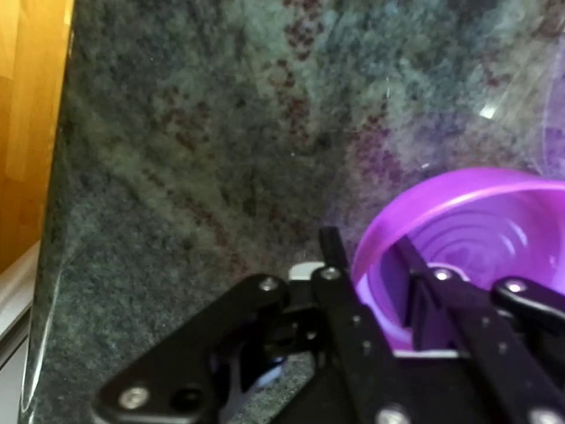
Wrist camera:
Measured from the camera, the closer of the spot at (499, 301) and the spot at (511, 102) is the spot at (499, 301).
Relative to the camera, the purple bowl at (527, 235) sits at a depth of 17.8 centimeters.
The spot at (200, 321) lies at a distance from the purple bowl at (527, 235) of about 14.2 centimeters.
From where the picture was taken, the spot at (312, 396) is about 8.5 centimeters away.
Measured from the camera, the spot at (124, 156) is 18.1 centimeters away.
The estimated depth of the spot at (200, 321) from the camera is 10.4 centimeters.
